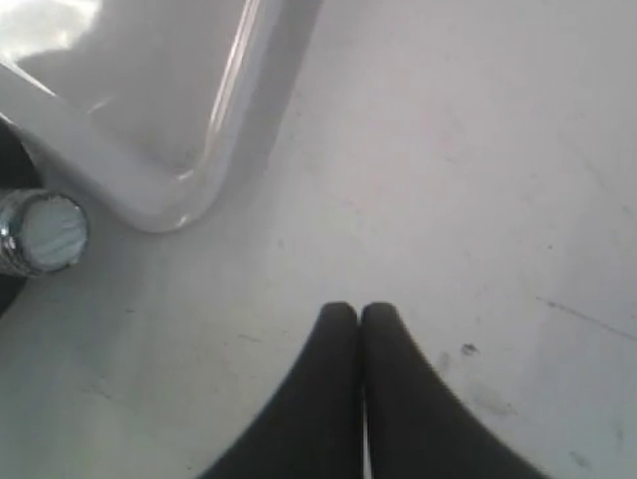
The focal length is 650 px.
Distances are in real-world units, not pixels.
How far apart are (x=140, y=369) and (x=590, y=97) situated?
157 millimetres

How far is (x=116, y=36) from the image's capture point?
22.2 cm

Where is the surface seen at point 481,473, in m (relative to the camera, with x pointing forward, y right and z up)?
(0.073, 0.018, -0.026)

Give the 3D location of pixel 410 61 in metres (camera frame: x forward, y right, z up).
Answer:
(0.159, 0.023, 0.044)

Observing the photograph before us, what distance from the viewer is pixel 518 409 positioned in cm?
14.4

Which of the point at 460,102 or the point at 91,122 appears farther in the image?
the point at 91,122

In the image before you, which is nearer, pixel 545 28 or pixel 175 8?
pixel 545 28

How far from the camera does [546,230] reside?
0.14m

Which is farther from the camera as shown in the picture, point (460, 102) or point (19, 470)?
point (19, 470)

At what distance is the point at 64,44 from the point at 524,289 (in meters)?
0.19

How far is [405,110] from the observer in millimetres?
160

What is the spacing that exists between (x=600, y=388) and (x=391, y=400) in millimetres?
65

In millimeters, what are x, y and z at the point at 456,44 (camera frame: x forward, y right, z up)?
(151, 33, 46)

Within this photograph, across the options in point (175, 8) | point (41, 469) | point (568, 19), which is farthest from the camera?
point (41, 469)

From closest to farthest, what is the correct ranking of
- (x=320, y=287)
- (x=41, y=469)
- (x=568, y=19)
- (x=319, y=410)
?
(x=319, y=410)
(x=568, y=19)
(x=320, y=287)
(x=41, y=469)

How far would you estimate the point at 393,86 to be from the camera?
0.16m

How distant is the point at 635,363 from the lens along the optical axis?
13.1cm

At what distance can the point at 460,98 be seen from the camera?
0.15 meters

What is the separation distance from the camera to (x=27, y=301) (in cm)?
25.2

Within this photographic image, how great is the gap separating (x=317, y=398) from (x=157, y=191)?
5.20 inches

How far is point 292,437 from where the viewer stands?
8.5cm

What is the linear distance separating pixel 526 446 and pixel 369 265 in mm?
55
